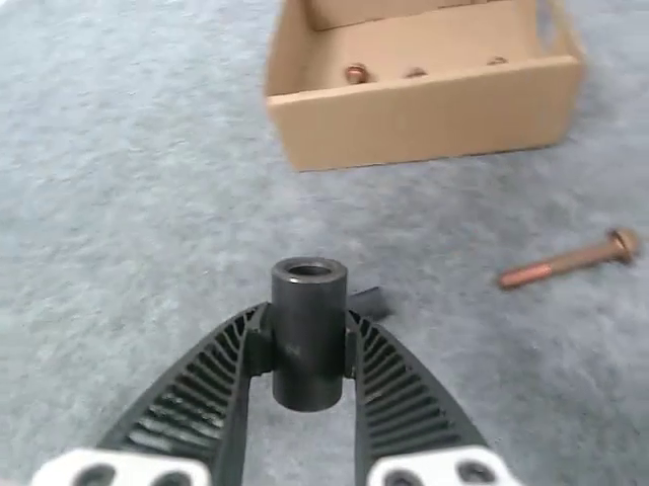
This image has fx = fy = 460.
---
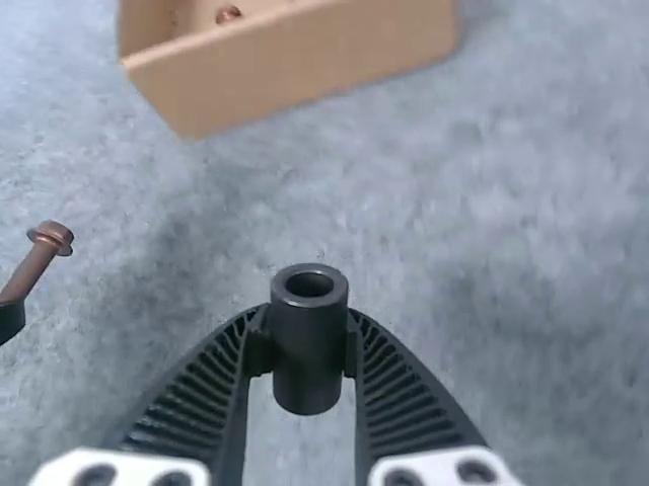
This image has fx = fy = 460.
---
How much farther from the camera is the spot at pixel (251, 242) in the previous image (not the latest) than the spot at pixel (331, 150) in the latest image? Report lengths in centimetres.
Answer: 4.3 centimeters
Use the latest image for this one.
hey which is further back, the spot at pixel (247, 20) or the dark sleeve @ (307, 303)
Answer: The spot at pixel (247, 20)
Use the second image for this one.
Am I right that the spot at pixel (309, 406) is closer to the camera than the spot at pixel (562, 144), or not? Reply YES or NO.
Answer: YES
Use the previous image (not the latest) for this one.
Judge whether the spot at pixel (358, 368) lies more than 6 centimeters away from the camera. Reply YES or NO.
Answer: YES
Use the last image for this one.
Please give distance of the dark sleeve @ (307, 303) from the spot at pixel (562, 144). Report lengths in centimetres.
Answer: 19.7 centimeters
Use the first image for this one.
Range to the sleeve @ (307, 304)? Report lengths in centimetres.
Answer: 11.7 centimeters
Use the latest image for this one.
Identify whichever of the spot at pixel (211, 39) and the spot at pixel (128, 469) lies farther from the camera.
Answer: The spot at pixel (211, 39)
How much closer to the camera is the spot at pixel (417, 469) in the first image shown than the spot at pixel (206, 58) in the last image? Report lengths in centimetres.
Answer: 17.8 centimeters
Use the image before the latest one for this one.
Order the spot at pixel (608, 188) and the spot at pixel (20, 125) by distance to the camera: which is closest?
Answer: The spot at pixel (608, 188)
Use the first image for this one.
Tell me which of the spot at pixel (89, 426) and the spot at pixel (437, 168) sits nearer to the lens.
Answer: The spot at pixel (89, 426)
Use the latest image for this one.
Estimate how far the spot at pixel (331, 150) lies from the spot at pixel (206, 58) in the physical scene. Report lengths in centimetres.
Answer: 8.5 centimeters
